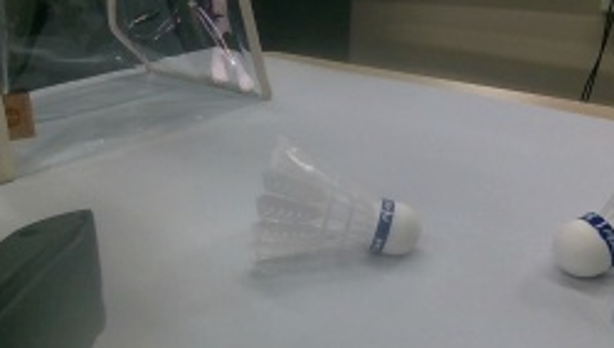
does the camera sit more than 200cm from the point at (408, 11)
Nope.
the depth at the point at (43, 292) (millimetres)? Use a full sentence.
From where the picture was taken, the point at (43, 292) is about 64mm away.
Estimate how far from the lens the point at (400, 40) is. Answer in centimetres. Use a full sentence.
Seen from the camera, the point at (400, 40) lies at a depth of 162.3cm.
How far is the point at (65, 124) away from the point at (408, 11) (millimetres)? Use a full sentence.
The vector from the point at (65, 124) to the point at (408, 11) has a length of 1299mm.
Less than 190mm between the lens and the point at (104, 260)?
Nope.
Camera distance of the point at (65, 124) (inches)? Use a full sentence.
The depth of the point at (65, 124) is 18.0in.
